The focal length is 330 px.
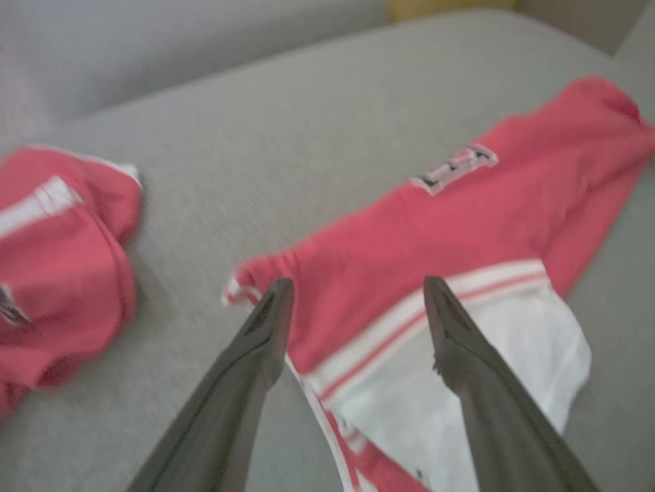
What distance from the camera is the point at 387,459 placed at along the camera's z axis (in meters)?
0.144

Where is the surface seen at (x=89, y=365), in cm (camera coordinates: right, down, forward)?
(-11.9, 6.0, 17.0)

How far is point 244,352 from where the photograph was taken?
0.076 m

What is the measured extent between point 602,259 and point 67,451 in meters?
0.333

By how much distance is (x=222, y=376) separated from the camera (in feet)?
0.229

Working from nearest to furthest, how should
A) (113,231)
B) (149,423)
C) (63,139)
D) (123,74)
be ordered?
1. (149,423)
2. (113,231)
3. (63,139)
4. (123,74)

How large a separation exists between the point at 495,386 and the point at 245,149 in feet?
0.796

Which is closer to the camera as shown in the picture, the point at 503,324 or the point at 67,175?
the point at 503,324

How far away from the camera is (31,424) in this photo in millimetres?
155

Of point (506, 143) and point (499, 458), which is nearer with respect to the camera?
point (499, 458)

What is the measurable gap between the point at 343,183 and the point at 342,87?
0.128 m

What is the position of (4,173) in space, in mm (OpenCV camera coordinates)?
(-211, -47, 228)

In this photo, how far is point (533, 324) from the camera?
0.173m

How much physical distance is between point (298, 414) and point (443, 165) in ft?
0.637

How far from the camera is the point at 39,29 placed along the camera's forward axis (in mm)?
493

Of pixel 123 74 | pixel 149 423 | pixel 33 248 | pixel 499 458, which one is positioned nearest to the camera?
pixel 499 458

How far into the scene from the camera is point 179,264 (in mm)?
204

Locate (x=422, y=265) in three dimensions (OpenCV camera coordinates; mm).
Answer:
(54, 11, 187)

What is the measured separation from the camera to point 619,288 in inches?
8.19

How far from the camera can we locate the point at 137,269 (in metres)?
0.201

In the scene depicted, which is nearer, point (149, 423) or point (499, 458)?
point (499, 458)

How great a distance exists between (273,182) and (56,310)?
14.1 centimetres

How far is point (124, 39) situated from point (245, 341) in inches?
20.63
